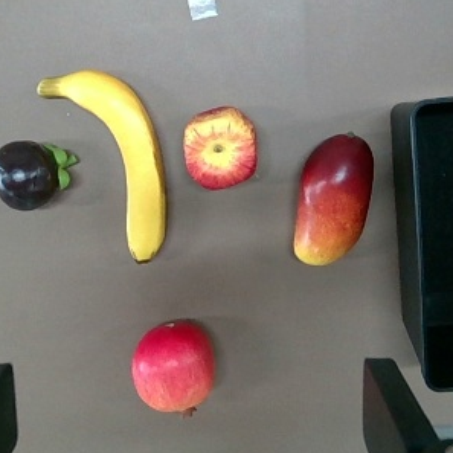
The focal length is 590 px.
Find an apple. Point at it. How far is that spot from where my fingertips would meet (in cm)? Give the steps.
Where the fingertips would meet: pixel (193, 375), depth ~ 16.4 cm
Apple: pixel (220, 136), depth ~ 49.3 cm
Forward = object depth - fingertip depth = 49.3 - 16.4 = 32.9 cm
Right of the fingertips ~ 0.2 cm
Down from the fingertips ~ -7.5 cm
Straight-line distance = sqrt(forward**2 + right**2 + down**2) = sqrt(32.9**2 + 0.2**2 + (-7.5)**2) = 33.7 cm
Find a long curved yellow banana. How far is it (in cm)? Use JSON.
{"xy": [98, 92], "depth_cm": 51.9}
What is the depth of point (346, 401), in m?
0.589
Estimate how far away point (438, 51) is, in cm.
54.2
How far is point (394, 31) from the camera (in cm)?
54.0
